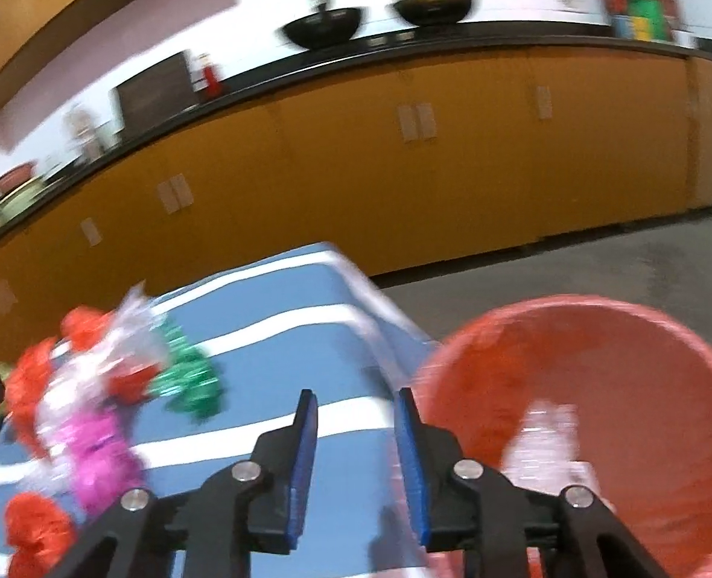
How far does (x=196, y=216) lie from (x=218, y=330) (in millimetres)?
834

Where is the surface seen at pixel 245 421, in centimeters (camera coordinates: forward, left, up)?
(26.9, 8.7, -10.3)

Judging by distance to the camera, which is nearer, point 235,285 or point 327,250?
point 235,285

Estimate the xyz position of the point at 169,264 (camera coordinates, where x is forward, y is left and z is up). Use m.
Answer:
(1.177, 0.651, 0.092)

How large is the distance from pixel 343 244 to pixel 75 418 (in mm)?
1003

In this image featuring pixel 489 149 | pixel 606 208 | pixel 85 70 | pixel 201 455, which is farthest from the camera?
pixel 85 70

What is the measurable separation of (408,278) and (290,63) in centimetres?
100.5

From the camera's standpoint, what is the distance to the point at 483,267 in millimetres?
1235

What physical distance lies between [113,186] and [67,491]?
3.580ft

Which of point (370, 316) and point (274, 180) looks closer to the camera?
point (370, 316)

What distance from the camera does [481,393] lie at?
1.012 ft

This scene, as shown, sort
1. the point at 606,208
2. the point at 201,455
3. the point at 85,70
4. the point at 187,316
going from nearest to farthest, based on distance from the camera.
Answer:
the point at 201,455
the point at 187,316
the point at 606,208
the point at 85,70

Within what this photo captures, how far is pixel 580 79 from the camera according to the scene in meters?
0.870

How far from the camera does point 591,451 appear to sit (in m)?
0.310

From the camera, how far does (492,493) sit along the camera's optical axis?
0.214 feet

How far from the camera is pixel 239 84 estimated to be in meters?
1.342

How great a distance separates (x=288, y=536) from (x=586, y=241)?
146.1 centimetres

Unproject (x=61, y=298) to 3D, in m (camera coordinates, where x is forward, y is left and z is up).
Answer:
(1.212, 1.252, -0.021)

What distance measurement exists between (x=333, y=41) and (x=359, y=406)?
119.8cm

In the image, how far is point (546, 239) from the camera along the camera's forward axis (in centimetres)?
125.6

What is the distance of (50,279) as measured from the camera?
116.4cm

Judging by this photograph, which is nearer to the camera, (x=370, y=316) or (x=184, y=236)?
(x=370, y=316)

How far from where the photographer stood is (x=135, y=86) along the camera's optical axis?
1.266 m
